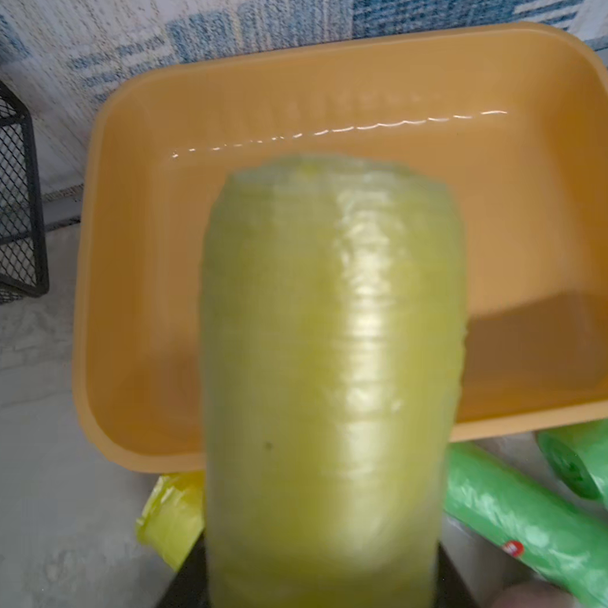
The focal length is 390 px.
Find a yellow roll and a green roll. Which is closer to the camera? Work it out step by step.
Yellow roll: at (333, 267), depth ≈ 5.1 cm
Green roll: at (561, 542), depth ≈ 20.6 cm
Comparison: 5.1 < 20.6
Closer: yellow roll
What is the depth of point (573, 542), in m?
0.206
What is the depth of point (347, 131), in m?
0.317
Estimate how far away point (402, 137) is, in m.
0.318
